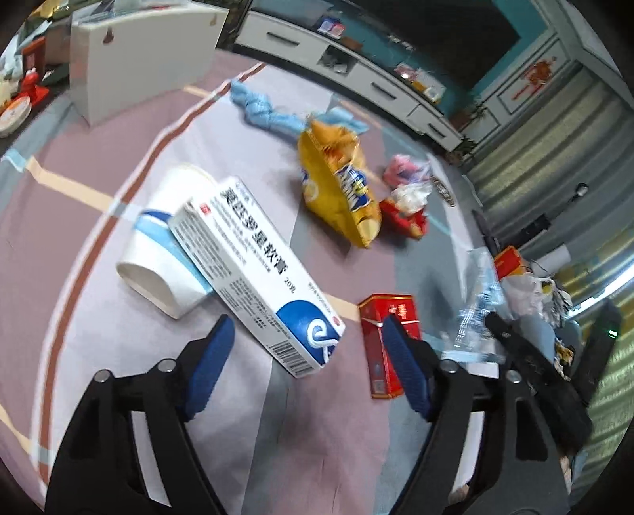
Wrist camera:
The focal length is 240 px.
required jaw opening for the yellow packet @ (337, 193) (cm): 5.9
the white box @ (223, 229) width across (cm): 5.1
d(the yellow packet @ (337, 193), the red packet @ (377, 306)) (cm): 10.0
